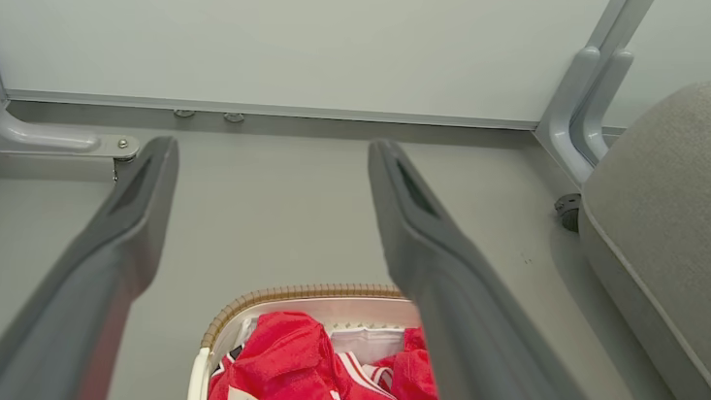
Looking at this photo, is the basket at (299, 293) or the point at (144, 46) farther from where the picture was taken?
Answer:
Out of the basket at (299, 293) and the point at (144, 46), the one further from the camera is the point at (144, 46).
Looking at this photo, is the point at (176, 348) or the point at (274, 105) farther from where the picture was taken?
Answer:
Out of the point at (176, 348) and the point at (274, 105), the one further from the camera is the point at (274, 105).
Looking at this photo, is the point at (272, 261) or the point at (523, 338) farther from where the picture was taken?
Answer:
Out of the point at (272, 261) and the point at (523, 338), the one further from the camera is the point at (272, 261).
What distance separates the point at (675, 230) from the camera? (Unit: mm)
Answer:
The depth of the point at (675, 230) is 591mm.
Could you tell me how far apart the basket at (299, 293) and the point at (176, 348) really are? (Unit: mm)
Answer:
The basket at (299, 293) and the point at (176, 348) sit about 192mm from each other.
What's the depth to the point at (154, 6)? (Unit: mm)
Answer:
Looking through the camera, the point at (154, 6) is about 607mm away.
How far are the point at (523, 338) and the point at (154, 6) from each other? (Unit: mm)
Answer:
As the crow flies, the point at (523, 338) to the point at (154, 6) is 683mm.
